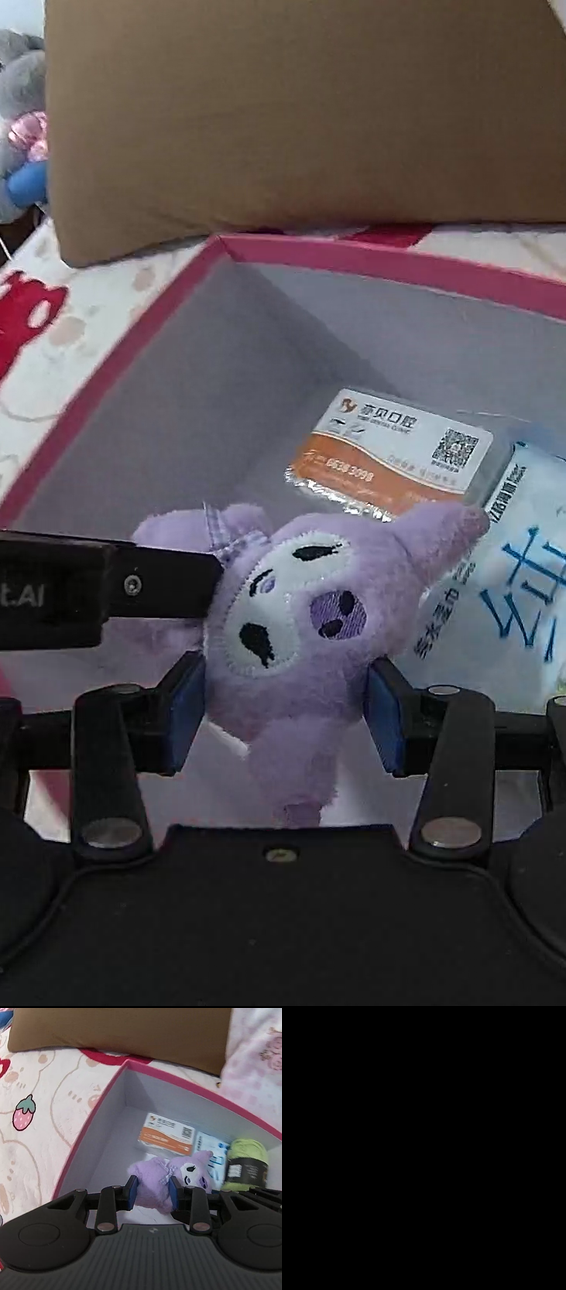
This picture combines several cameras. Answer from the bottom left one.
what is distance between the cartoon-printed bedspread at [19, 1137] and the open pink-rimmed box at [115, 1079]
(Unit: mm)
220
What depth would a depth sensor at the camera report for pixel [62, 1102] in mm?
278
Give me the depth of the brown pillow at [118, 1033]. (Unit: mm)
265
